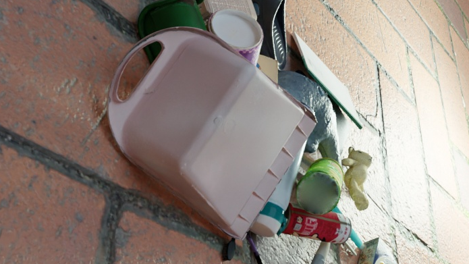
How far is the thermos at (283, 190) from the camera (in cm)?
99.8
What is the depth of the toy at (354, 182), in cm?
129.5
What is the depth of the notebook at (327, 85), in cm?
133.1
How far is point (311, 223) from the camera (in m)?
1.022
